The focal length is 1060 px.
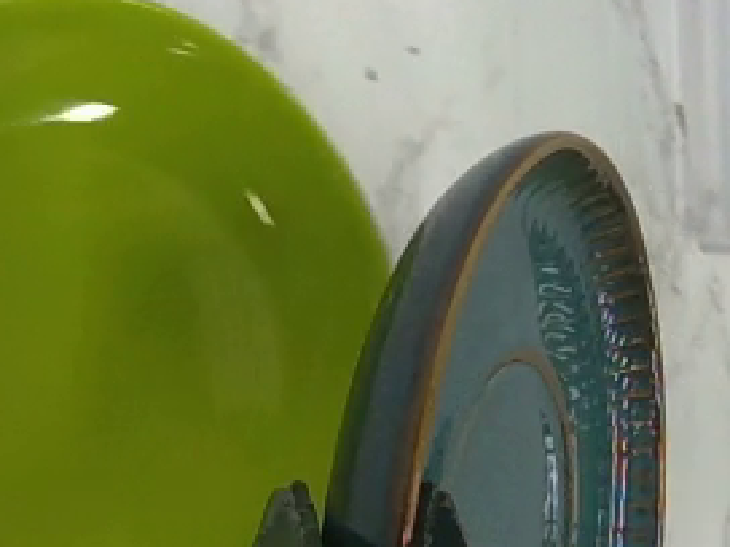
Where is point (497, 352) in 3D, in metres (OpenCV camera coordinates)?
(0.025, 0.015, 0.197)

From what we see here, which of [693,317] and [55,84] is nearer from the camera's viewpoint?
[55,84]

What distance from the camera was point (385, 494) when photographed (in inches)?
4.70

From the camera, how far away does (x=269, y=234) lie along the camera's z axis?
0.870ft

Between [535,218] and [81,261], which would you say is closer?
[535,218]

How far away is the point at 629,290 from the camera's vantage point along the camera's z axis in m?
0.228

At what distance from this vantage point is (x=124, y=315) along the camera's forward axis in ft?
0.788

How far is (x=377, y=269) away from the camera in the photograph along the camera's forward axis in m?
0.270

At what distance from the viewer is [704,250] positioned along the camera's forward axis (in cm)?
45.1

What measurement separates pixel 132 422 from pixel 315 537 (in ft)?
0.415

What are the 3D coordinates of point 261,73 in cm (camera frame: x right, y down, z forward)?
(-2.4, -4.6, 25.0)

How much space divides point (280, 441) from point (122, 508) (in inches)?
1.80

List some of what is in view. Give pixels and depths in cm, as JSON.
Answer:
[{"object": "lime green plate", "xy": [49, 331], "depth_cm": 22.7}]

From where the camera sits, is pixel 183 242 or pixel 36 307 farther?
pixel 183 242

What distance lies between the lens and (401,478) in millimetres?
121

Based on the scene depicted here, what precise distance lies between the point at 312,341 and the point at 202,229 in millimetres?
40

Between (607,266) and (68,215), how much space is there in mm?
117

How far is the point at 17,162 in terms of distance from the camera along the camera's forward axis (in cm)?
22.4
